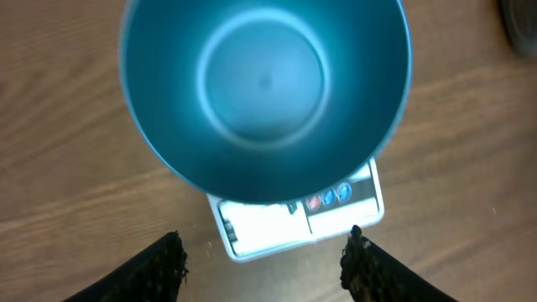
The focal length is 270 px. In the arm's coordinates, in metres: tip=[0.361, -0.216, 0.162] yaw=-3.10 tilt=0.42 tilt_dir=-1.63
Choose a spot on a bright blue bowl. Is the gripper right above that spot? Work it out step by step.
Bright blue bowl: pixel (267, 84)
Where the gripper would land: (262, 203)
Gap right in the picture ≈ 0.004 m
Gap up in the picture ≈ 0.084 m
Picture right, in the arm's axes = (cos(yaw), sin(yaw)) = (cos(-3.10), sin(-3.10)) = (-0.999, -0.042)
Picture up, in the arm's axes = (-sin(yaw), cos(yaw)) = (0.042, -0.999)
Move = gap right × picture right + gap up × picture up = 0.004 × (-0.999, -0.042) + 0.084 × (0.042, -0.999) = (0.000, -0.084) m
New position = tip + move = (0.361, -0.216) + (0.000, -0.084) = (0.361, -0.300) m
Distance to move = √(0.000² + (-0.084)²) = 0.084 m
Lined up (within 0.02 m)? 0.084 ≥ 0.02, so no
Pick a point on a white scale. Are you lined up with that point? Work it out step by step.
White scale: pixel (263, 230)
Where the gripper would land: (262, 203)
Gap right in the picture ≈ 0.003 m
Gap up in the picture ≈ -0.045 m
Picture right, in the arm's axes = (cos(yaw), sin(yaw)) = (cos(-3.10), sin(-3.10)) = (-0.999, -0.042)
Picture up, in the arm's axes = (-sin(yaw), cos(yaw)) = (0.042, -0.999)
Move = gap right × picture right + gap up × picture up = 0.003 × (-0.999, -0.042) + (-0.045) × (0.042, -0.999) = (-0.005, 0.045) m
New position = tip + move = (0.361, -0.216) + (-0.005, 0.045) = (0.356, -0.171) m
Distance to move = √((-0.005)² + 0.045²) = 0.045 m
Lined up (within 0.02 m)? 0.045 ≥ 0.02, so no
